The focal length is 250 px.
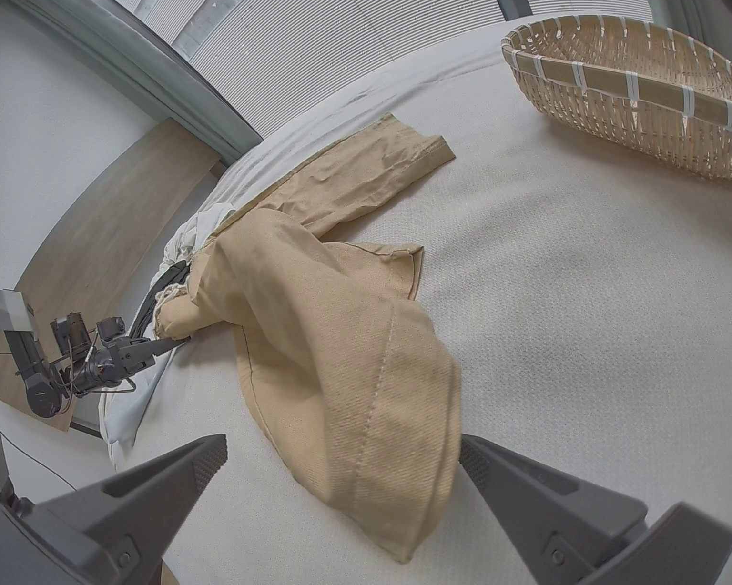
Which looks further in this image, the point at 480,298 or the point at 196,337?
the point at 196,337

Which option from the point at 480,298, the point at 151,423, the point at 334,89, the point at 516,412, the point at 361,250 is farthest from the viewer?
the point at 334,89

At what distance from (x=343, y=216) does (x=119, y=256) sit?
1041 millimetres

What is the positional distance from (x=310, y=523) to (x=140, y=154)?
1.467m

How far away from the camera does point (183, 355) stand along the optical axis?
314 mm

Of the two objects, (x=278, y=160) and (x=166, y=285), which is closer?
(x=166, y=285)

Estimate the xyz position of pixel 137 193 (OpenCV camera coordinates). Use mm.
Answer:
(-981, -464, 774)

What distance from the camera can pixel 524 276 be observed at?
0.126 m

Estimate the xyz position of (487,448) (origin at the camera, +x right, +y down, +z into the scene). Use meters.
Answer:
(0.043, 0.052, 0.072)

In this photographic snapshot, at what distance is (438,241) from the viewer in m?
0.172

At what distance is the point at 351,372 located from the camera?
0.068 meters

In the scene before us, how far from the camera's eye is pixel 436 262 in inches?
6.44

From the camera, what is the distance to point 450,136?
23.9 centimetres

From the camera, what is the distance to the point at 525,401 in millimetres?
95

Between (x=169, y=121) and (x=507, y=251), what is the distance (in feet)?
5.386

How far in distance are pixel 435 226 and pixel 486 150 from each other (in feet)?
0.325

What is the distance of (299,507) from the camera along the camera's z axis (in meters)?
0.116

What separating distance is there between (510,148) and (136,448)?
2.104ft

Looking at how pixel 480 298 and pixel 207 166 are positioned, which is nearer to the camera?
pixel 480 298

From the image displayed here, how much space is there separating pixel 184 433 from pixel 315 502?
20.8 centimetres

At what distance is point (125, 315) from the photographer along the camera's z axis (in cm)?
69.4

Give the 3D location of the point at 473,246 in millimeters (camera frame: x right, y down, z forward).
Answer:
(70, -30, 154)

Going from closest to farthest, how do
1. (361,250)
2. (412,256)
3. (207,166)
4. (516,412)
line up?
(516,412) → (412,256) → (361,250) → (207,166)
